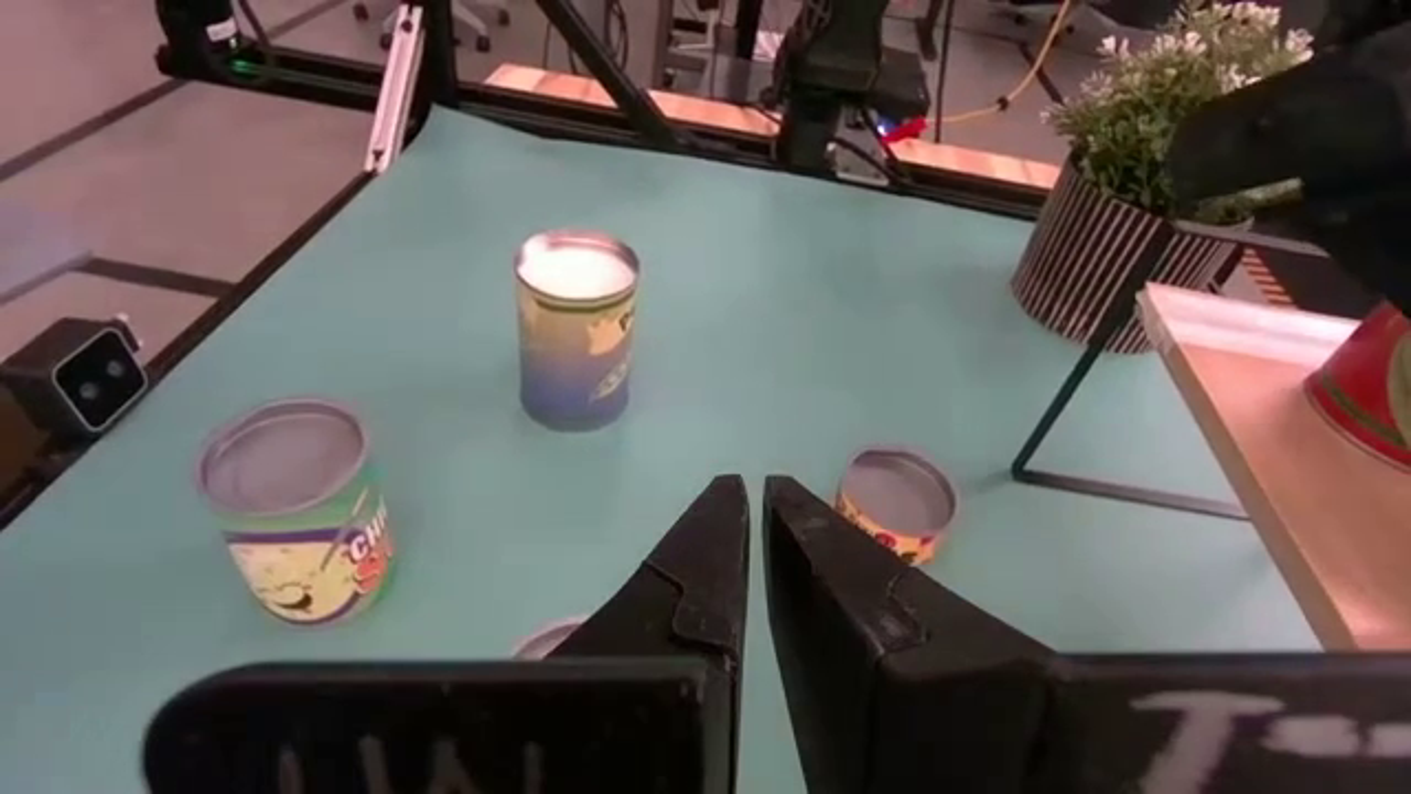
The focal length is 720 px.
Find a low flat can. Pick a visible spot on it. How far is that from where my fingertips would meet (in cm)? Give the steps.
Where the fingertips would meet: pixel (772, 517), depth ≈ 10.9 cm
Low flat can: pixel (898, 501), depth ≈ 38.6 cm
Ahead = object depth − fingertip depth = 38.6 − 10.9 = 27.7 cm
Right of the fingertips ≈ 9.4 cm
Down from the fingertips ≈ 3.9 cm
Straight-line distance = √(ahead² + right² + down²) = √(27.7² + 9.4² + 3.9²) = 29.5 cm
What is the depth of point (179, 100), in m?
2.331
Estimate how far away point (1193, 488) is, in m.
0.466
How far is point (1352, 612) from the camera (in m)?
0.223
